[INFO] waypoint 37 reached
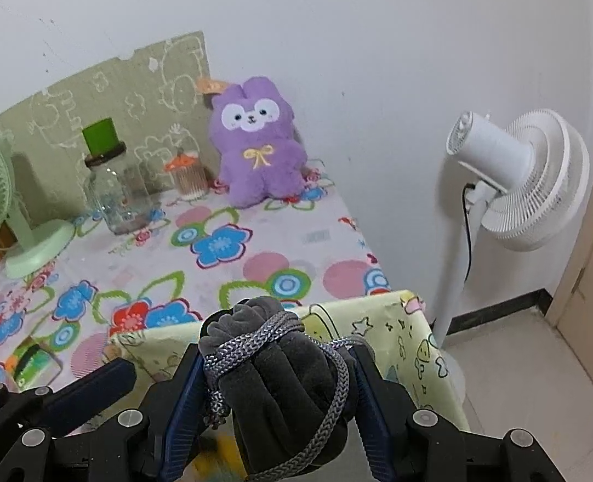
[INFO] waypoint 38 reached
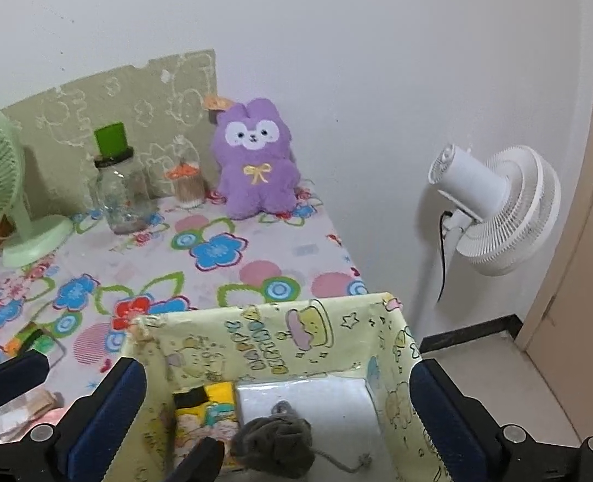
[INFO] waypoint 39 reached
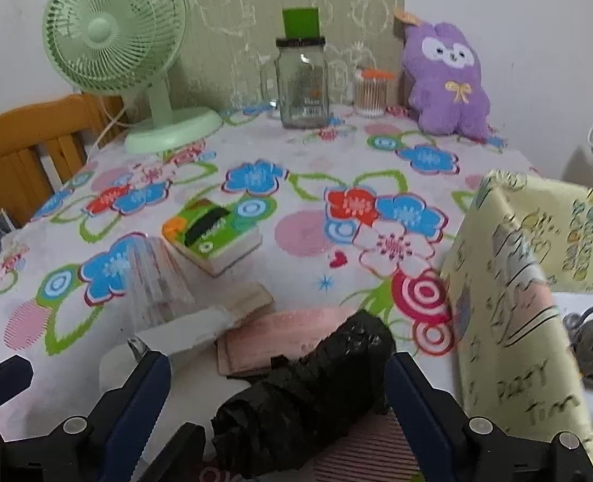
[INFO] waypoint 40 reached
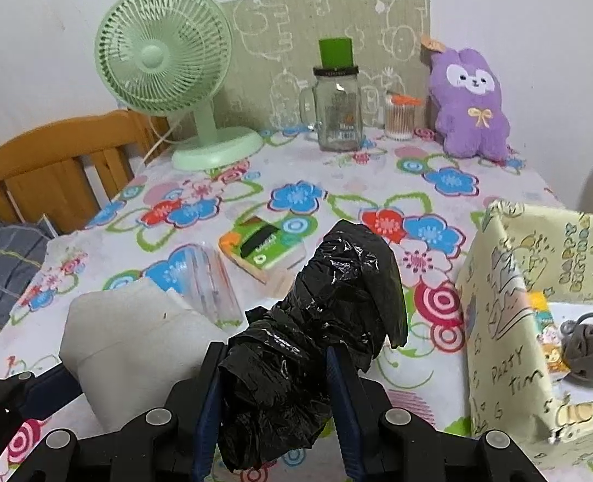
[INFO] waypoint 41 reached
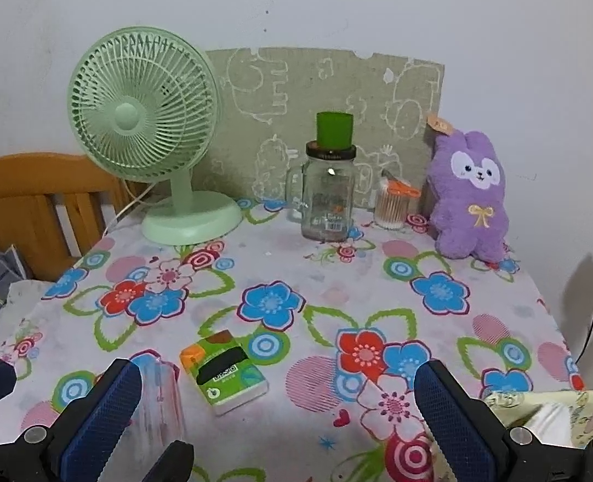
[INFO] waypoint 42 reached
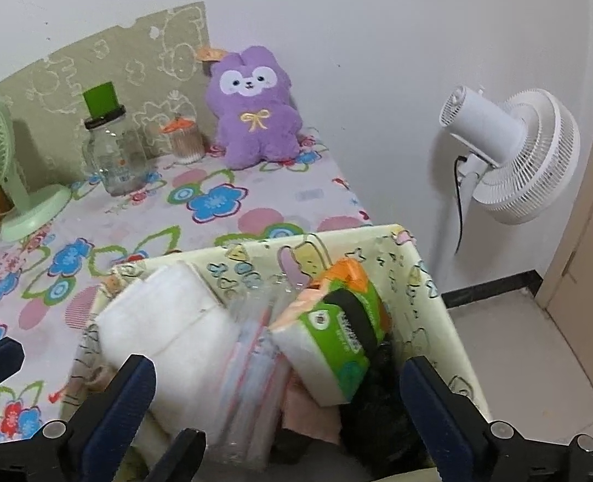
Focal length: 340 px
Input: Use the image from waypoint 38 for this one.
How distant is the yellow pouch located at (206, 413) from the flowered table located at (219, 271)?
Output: Roughly 23.0 cm.
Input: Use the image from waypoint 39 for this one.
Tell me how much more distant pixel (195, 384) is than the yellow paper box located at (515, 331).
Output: 6.0 cm behind.
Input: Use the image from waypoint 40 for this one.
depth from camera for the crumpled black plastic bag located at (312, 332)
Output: It's roughly 11.5 cm from the lens.
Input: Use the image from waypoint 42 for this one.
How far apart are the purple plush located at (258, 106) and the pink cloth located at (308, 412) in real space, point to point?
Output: About 44.7 cm.
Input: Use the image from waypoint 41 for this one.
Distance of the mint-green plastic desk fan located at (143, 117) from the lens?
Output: The mint-green plastic desk fan located at (143, 117) sits about 35.3 cm away.
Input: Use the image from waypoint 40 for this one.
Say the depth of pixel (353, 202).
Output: About 40.8 cm from the camera.
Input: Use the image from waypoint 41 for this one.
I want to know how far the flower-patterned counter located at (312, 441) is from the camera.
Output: The camera is 23.8 cm from the flower-patterned counter located at (312, 441).
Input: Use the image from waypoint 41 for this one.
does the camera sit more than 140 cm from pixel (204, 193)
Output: nope
